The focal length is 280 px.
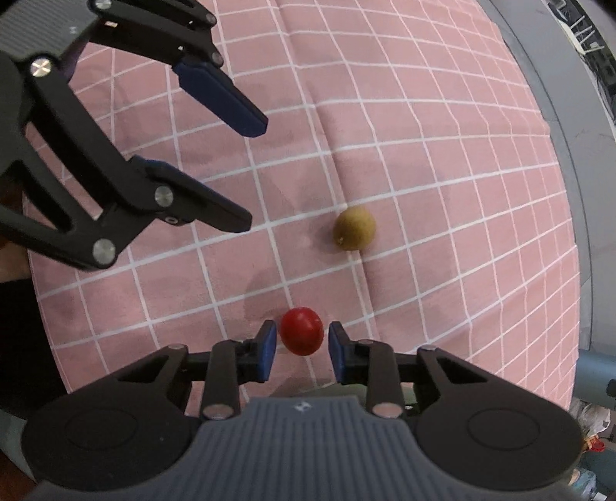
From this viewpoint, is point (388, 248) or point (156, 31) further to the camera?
point (388, 248)

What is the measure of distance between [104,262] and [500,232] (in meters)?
0.288

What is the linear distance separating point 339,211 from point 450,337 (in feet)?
0.447

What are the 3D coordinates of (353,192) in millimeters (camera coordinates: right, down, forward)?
(34, -45, 191)

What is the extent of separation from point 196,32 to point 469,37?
33.7 cm

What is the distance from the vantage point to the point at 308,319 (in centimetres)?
16.0

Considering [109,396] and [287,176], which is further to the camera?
[287,176]

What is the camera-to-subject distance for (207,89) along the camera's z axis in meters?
0.107

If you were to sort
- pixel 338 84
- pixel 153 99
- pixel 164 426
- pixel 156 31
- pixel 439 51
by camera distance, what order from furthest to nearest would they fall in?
pixel 439 51, pixel 338 84, pixel 153 99, pixel 156 31, pixel 164 426

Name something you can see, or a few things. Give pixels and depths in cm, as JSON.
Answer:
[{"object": "red tomato", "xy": [301, 331], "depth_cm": 15.8}]

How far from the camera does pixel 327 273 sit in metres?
0.188

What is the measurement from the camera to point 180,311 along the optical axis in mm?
169

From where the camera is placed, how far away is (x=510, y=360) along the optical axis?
229 millimetres

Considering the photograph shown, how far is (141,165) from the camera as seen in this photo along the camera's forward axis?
77 millimetres

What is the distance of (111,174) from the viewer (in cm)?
6.7

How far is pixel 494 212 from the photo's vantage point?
0.729 ft

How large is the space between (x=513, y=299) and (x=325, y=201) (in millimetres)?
212

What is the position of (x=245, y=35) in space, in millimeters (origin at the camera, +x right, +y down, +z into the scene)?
(-46, -178, 176)
